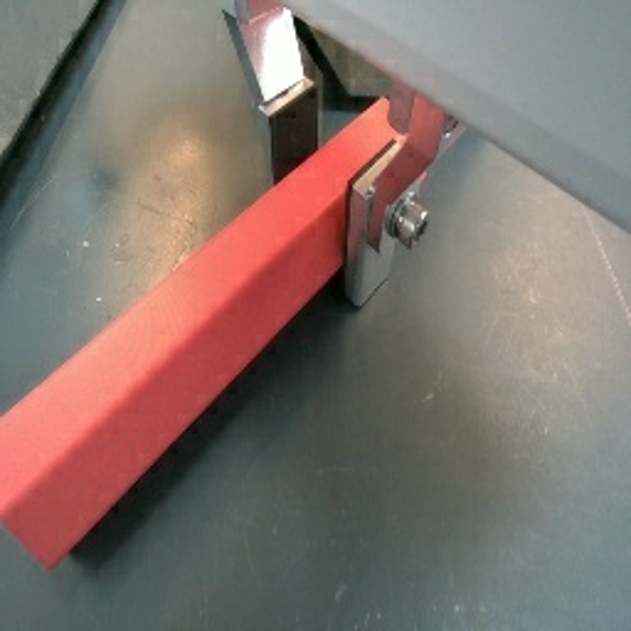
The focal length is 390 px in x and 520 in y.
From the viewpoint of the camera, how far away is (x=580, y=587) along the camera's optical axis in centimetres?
10.0

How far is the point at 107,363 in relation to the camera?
0.096m

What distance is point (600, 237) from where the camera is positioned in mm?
155

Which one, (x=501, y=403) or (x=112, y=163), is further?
(x=112, y=163)

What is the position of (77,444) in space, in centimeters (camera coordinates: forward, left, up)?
(8.8, 5.3, -2.3)

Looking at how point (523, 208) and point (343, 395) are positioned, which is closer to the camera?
point (343, 395)

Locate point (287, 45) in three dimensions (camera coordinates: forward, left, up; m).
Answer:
(0.125, 0.007, 0.066)

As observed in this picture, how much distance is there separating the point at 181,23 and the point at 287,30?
0.476ft

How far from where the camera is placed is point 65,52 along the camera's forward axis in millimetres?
203

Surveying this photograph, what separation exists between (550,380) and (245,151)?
143 millimetres

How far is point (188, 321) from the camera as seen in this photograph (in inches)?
4.01

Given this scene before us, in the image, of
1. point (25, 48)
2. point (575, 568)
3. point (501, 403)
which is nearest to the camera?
point (575, 568)

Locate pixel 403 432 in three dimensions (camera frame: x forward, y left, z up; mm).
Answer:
(119, -29, -27)

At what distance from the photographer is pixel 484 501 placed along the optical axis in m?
0.110

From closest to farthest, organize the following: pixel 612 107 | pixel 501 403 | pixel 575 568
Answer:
pixel 612 107 → pixel 575 568 → pixel 501 403

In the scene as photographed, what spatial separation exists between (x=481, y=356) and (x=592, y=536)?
48 millimetres

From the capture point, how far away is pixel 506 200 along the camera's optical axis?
0.165 metres

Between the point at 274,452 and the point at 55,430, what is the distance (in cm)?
5.7

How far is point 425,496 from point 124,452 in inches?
3.27

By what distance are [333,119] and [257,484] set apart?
0.449 feet

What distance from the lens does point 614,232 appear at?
0.513 feet

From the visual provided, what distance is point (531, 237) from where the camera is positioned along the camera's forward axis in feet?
0.509

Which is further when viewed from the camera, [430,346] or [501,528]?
[430,346]
